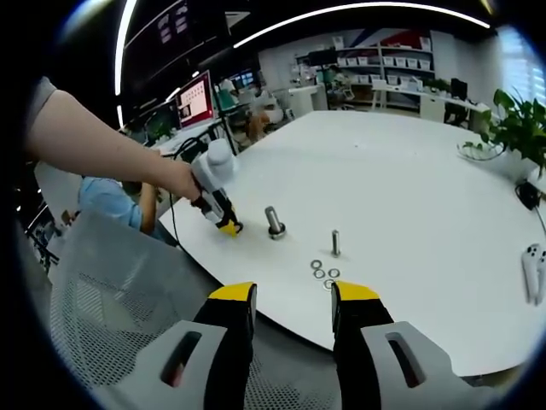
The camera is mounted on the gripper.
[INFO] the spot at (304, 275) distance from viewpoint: 28.0 centimetres
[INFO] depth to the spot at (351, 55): 355.2 centimetres
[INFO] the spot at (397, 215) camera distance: 32.4 centimetres
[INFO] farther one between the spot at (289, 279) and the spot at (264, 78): the spot at (264, 78)
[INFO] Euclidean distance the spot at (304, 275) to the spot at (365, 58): 556.3 centimetres
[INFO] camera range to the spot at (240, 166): 67.6 centimetres
